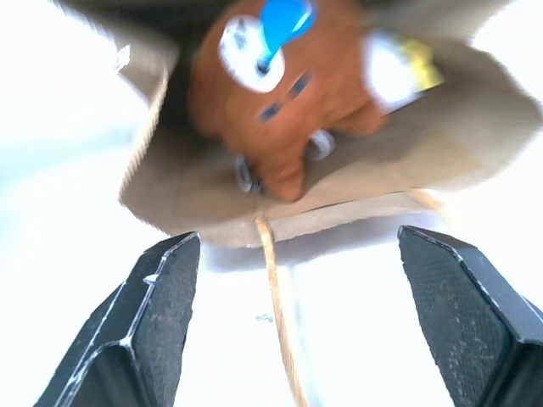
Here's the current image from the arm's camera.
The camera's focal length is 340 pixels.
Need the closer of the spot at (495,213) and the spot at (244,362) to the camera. Pretty sure it's the spot at (244,362).
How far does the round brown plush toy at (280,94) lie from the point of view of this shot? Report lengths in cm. The camera is 15.3 cm from the round brown plush toy at (280,94).
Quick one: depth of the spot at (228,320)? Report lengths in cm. Approximately 14.8 cm.
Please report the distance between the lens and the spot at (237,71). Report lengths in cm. Roughly 15.1 cm.
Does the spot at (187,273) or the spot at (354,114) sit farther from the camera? The spot at (354,114) is further away.
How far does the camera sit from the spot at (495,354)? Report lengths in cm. It's roughly 6.1 cm from the lens.
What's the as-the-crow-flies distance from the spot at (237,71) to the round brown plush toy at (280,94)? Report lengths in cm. roughly 2.2 cm
